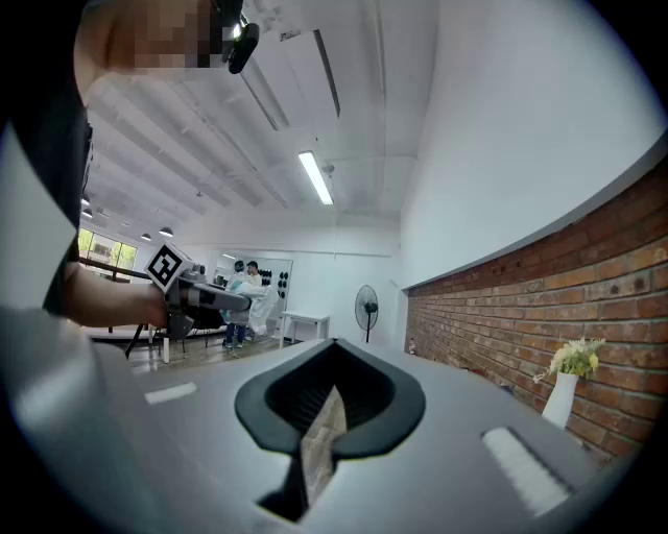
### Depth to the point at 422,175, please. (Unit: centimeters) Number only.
167.7

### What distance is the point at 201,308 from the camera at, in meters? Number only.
0.231

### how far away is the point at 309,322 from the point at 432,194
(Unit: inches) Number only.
123.1

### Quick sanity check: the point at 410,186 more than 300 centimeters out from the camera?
nope

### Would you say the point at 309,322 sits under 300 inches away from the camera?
yep

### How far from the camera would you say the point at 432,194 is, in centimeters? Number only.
138.5

